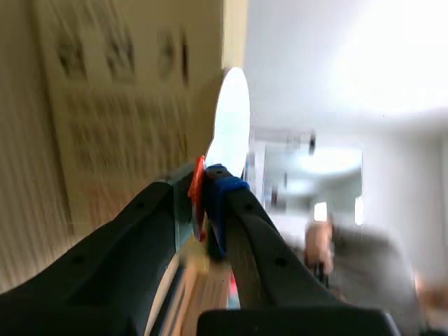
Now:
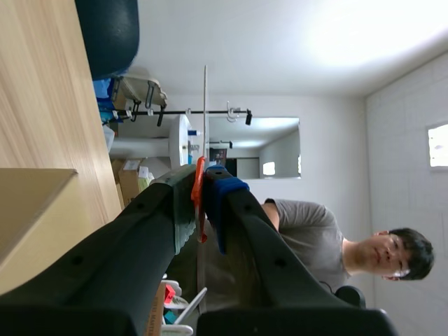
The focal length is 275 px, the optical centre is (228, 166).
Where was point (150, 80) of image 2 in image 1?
hidden
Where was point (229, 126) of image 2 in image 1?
[288, 159]
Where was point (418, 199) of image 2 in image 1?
out of view
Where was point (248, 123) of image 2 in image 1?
[311, 152]
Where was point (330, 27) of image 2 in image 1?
[407, 58]
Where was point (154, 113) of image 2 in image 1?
hidden
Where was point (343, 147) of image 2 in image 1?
[412, 192]
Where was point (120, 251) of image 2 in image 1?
on the gripper
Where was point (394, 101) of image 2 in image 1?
out of view
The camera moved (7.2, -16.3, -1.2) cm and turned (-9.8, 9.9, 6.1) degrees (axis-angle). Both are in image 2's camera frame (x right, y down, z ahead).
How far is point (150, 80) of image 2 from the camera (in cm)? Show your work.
Same point in image 1: hidden, so can't triangulate
Depth ≈ 187.0 cm
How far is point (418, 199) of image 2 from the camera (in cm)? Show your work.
Same point in image 1: out of view, so can't triangulate
Depth ≈ 196.5 cm
